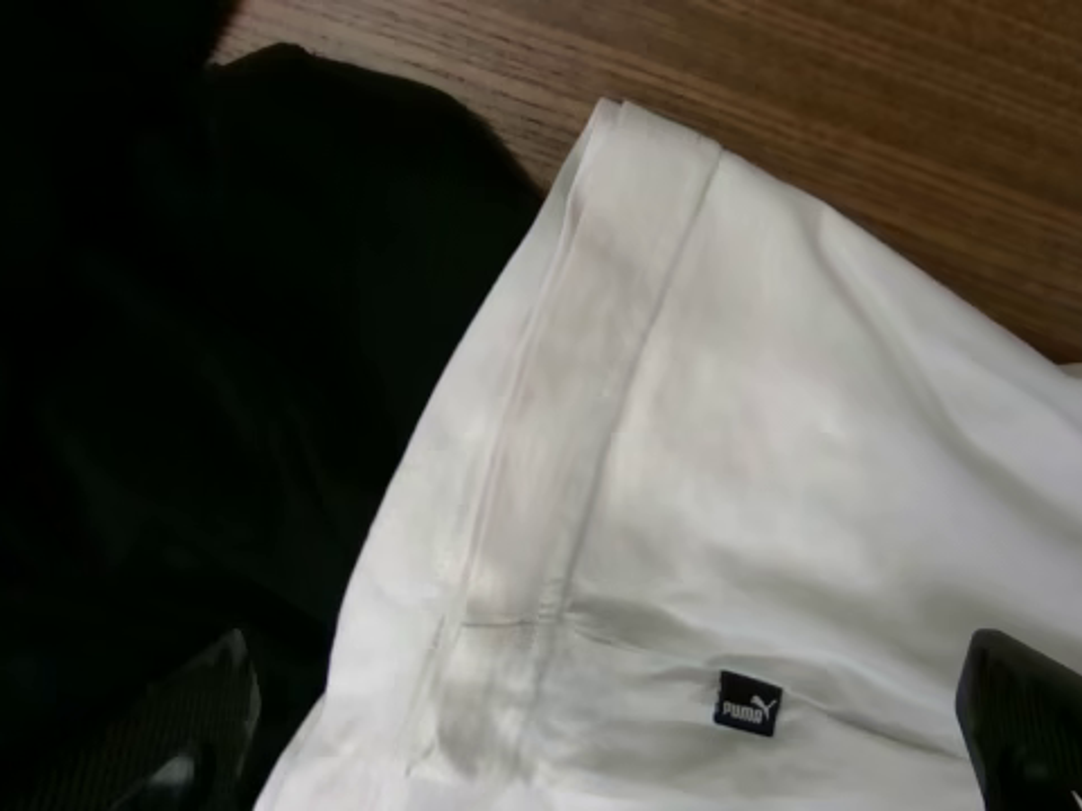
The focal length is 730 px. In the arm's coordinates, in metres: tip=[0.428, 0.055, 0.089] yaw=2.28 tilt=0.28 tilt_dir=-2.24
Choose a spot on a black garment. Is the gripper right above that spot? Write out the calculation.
Black garment: at (201, 246)
Where the gripper would land: (628, 481)
Offset right in the image ≈ -0.097 m
Offset up in the image ≈ 0.056 m
Image right, in the arm's axes = (cos(yaw), sin(yaw)) = (cos(2.28), sin(2.28)) = (-0.651, 0.759)
Image up, in the arm's axes = (-sin(yaw), cos(yaw)) = (-0.759, -0.651)
Move = offset right × image right + offset up × image up = -0.097 × (-0.651, 0.759) + 0.056 × (-0.759, -0.651) = (0.021, -0.110) m
Target = tip + move = (0.428, 0.055) + (0.021, -0.110) = (0.449, -0.055) m
Distance to move = √(0.021² + (-0.110)²) = 0.112 m
Lined up (within 0.02 m)? 0.112 ≥ 0.02, so no
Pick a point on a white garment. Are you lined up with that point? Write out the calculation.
White garment: at (758, 474)
Where the gripper would land: (628, 481)
Offset right in the image ≈ 0.033 m
Offset up in the image ≈ 0.000 m
Image right, in the arm's axes = (cos(yaw), sin(yaw)) = (cos(2.28), sin(2.28)) = (-0.651, 0.759)
Image up, in the arm's axes = (-sin(yaw), cos(yaw)) = (-0.759, -0.651)
Move = offset right × image right + offset up × image up = 0.033 × (-0.651, 0.759) + 0.000 × (-0.759, -0.651) = (-0.021, 0.025) m
Target = tip + move = (0.428, 0.055) + (-0.021, 0.025) = (0.407, 0.080) m
Distance to move = √((-0.021)² + 0.025²) = 0.033 m
Lined up (within 0.02 m)? 0.033 ≥ 0.02, so no
